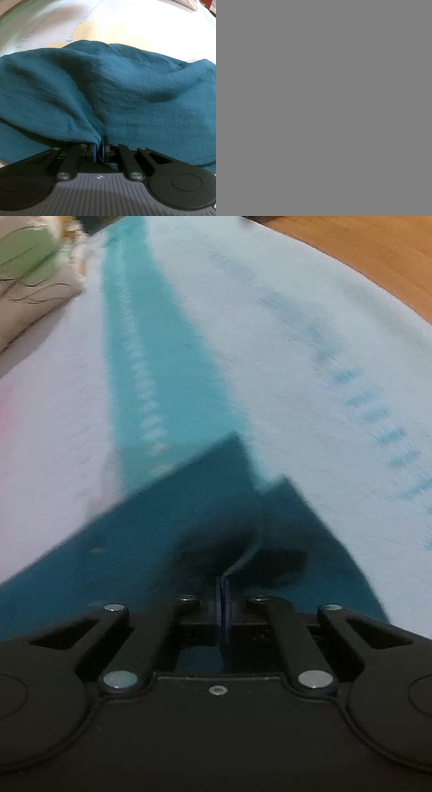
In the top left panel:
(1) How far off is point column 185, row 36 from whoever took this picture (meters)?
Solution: It's about 0.26 meters away.
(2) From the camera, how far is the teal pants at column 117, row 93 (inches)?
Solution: About 6 inches from the camera.
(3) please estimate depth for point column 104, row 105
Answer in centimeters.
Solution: Estimated at 15 centimeters.
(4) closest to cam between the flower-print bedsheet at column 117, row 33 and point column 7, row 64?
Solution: I'd say point column 7, row 64.
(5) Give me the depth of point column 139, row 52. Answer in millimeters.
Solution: It's about 189 millimeters away.
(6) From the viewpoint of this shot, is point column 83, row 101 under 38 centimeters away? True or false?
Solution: True.
